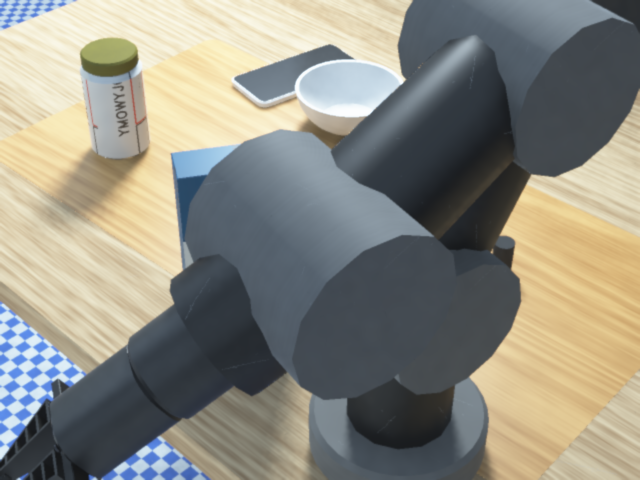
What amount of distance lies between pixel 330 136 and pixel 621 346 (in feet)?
1.306

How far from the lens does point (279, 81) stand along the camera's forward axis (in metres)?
1.207

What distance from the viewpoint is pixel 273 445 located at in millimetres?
805

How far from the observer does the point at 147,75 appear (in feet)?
4.042

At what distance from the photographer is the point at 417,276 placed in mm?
533

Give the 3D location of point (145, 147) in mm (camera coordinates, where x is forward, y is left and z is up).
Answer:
(1102, 181, 96)

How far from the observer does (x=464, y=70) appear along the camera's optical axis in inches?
23.41

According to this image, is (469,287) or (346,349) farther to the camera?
(469,287)

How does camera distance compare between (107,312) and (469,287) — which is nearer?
(469,287)

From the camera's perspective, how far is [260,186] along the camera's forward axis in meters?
0.546

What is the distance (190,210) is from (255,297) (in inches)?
2.82

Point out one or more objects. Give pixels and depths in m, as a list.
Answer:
- jar (114, 98): 1.046 m

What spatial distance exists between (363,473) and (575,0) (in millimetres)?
350

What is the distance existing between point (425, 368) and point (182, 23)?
784 millimetres

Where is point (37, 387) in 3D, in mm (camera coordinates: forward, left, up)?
(2086, 555, -290)

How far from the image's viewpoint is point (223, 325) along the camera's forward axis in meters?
0.538

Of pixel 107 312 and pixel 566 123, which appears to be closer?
pixel 566 123

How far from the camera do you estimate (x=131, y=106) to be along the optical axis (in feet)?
3.477
